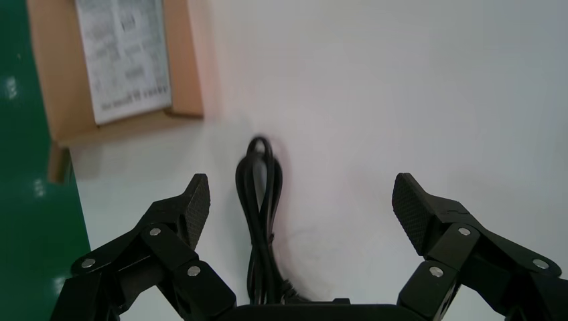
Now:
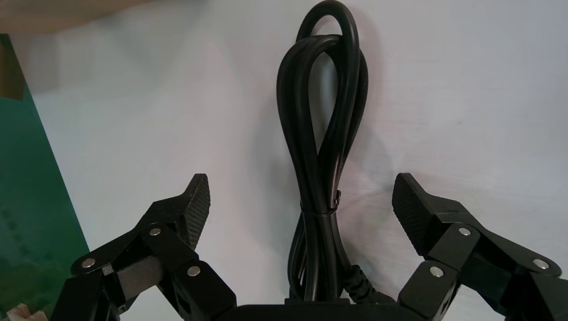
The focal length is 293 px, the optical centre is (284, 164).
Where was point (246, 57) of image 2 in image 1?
[228, 163]
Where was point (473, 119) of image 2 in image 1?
[343, 193]
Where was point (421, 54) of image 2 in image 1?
[314, 162]
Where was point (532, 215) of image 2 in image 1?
[380, 243]
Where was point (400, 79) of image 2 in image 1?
[306, 174]
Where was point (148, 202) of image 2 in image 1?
hidden
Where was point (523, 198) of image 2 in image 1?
[374, 234]
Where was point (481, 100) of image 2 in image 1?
[344, 184]
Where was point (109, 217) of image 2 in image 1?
hidden
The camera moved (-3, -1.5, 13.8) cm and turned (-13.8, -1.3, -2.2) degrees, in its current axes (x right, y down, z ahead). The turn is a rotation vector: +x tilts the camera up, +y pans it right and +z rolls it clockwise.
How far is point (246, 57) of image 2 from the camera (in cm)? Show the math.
Same point in image 1: (228, 163)
Lens distortion: small
Corrected for the turn = (228, 163) rotated by (13.8, 1.3, 2.2) degrees = (235, 89)
Shift in y = 89 - 57 = 32 px
Pixels from centre = 89 - 164 = -75 px
Depth = (focal length × move down - pixels from centre × move ahead) / shift = (293 × (-1.5) - (-75) × 13.8) / 32 = (-439.5 - (-1035)) / 32 = 595.5 / 32 = 18.6 cm
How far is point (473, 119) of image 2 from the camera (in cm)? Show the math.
Same point in image 1: (343, 193)
Lens distortion: small
Corrected for the turn = (343, 193) rotated by (13.8, 1.3, 2.2) degrees = (350, 124)
Shift in x = 350 - 473 = -123 px
Pixels from centre = 350 - 284 = 66 px
Depth = (focal length × move right - pixels from centre × move ahead) / shift = (293 × (-3) - 66 × 13.8) / (-123) = (-879 - 910.8) / (-123) = -1789.8 / (-123) = 14.6 cm
